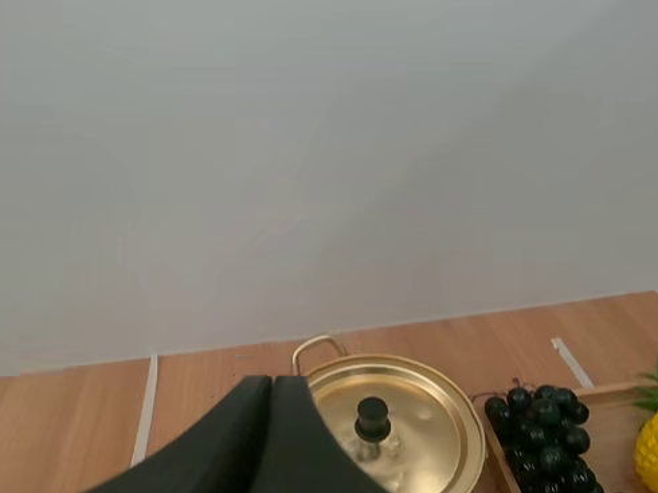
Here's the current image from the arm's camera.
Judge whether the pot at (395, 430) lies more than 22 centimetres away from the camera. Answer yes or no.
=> Yes.
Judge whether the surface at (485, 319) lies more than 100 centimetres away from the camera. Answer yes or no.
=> No.
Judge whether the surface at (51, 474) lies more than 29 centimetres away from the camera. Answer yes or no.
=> Yes.
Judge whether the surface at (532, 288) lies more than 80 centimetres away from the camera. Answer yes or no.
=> No.
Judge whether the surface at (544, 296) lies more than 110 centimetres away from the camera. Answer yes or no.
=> No.
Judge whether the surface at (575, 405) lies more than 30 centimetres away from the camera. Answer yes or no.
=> Yes.
